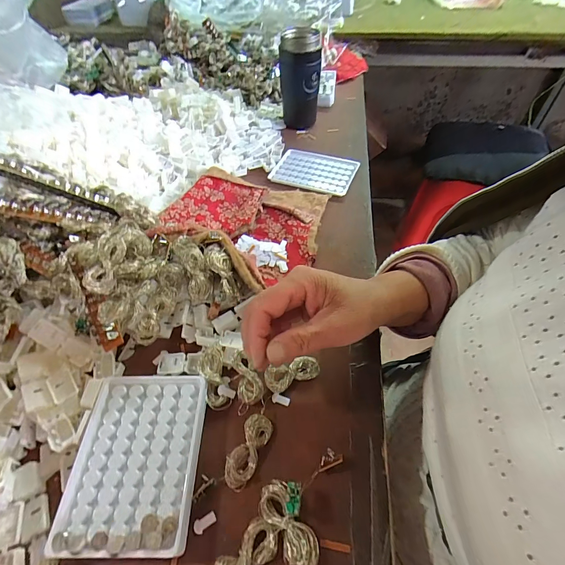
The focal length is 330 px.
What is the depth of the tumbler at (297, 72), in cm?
59.8
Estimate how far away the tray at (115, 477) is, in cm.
26.9
